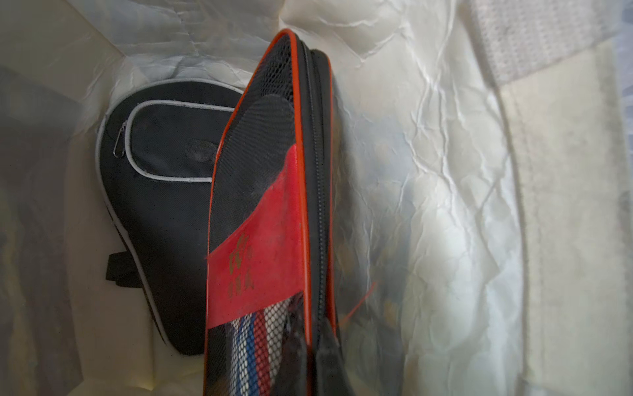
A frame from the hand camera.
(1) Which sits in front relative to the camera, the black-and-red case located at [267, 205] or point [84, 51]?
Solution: The black-and-red case located at [267, 205].
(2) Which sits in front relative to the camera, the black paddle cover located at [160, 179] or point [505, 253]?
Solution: Point [505, 253].
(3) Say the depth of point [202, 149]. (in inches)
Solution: 9.0 in.
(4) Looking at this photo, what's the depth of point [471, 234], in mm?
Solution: 96 mm.
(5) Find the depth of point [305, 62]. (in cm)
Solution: 9.8 cm.
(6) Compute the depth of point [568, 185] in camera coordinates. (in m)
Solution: 0.071 m.
